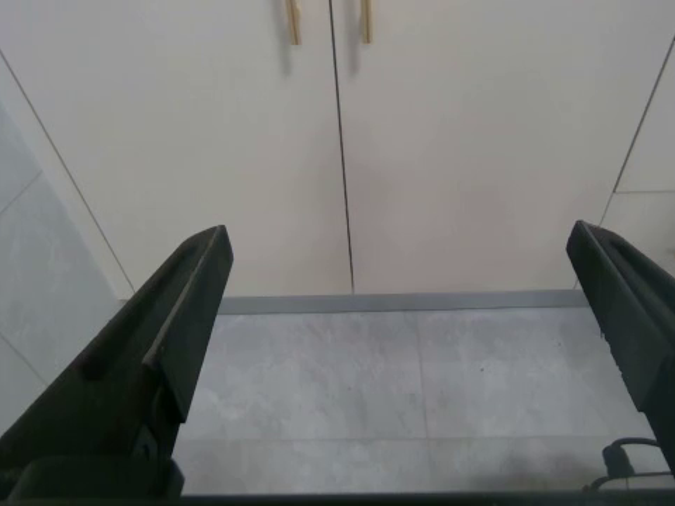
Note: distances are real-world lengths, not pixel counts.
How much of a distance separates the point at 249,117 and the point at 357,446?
0.56 meters

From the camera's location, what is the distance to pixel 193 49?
55.2 cm

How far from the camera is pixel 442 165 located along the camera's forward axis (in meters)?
0.66

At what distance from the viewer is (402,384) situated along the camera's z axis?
33.72 inches

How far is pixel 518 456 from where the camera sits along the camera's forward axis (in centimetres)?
73.7

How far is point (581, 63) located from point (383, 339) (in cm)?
60.5

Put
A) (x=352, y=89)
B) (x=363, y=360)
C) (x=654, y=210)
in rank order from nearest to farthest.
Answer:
(x=352, y=89) → (x=654, y=210) → (x=363, y=360)

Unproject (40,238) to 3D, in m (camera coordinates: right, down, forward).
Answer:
(-0.421, -0.021, 0.669)

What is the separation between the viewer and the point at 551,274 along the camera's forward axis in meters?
0.82

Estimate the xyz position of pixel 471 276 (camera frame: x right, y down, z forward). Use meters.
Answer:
(0.246, 0.042, 0.824)

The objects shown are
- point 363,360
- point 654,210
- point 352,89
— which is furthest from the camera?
point 363,360

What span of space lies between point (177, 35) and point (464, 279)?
0.59 m

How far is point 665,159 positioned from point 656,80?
5.41 inches

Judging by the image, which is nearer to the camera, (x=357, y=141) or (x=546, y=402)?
(x=357, y=141)

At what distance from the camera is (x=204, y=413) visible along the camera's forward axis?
849 millimetres

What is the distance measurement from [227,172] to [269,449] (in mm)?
473

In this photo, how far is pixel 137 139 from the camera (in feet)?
2.10

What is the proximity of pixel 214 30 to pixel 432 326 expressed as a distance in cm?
67.3

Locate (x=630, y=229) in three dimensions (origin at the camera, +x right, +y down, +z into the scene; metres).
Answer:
(0.495, -0.040, 0.735)

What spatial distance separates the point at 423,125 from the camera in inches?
24.11

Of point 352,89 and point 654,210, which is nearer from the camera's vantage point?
point 352,89

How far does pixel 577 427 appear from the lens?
0.76 meters

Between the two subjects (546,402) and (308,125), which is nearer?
(308,125)
